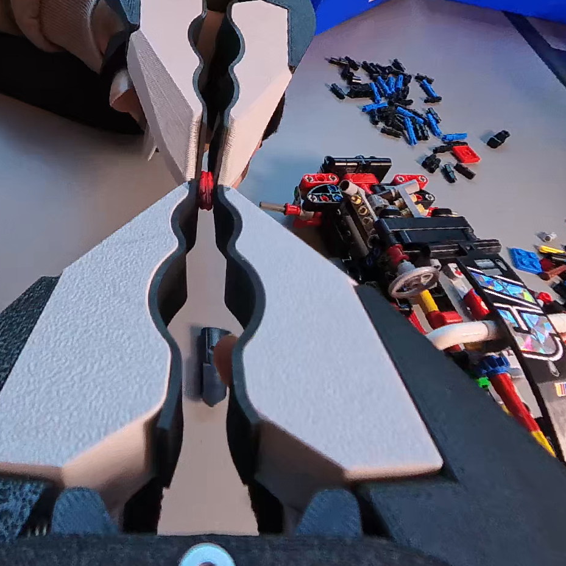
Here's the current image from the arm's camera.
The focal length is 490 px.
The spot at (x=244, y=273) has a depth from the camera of 100mm.
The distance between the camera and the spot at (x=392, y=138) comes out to 390mm.
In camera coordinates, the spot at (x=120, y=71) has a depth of 187mm.
